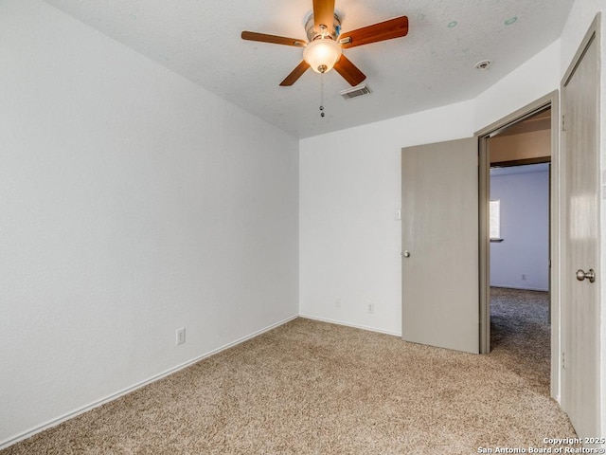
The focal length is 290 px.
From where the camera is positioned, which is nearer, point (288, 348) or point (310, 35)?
point (310, 35)

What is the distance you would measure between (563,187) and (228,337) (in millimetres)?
2965

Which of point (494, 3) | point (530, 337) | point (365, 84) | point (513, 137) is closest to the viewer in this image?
point (494, 3)

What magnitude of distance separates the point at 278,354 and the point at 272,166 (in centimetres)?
210

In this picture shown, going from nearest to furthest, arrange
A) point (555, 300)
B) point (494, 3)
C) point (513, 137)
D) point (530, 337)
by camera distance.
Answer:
1. point (494, 3)
2. point (555, 300)
3. point (530, 337)
4. point (513, 137)

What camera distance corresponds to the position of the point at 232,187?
2.95 m

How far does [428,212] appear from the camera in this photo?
296 cm

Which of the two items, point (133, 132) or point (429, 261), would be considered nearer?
point (133, 132)

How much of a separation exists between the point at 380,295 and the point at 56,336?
2.89m

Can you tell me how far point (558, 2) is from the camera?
1.61m

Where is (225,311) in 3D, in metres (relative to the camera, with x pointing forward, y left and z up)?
(2.86, 0.77, -0.83)

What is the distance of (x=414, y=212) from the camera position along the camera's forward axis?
3.03 meters

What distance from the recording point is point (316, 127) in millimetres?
3568

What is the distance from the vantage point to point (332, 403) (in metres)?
1.95

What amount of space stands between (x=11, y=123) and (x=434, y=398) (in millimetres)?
3065

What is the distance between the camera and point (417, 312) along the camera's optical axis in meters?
3.00

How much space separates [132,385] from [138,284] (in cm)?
72

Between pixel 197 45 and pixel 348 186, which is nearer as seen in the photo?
pixel 197 45

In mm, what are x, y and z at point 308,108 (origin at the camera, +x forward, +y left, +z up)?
(3031, -55, 1250)

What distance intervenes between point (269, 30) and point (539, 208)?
6298mm

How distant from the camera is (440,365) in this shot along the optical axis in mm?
2500

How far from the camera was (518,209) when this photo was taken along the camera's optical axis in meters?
5.90

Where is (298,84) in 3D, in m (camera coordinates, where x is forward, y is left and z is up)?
(2.55, 0.04, 1.26)
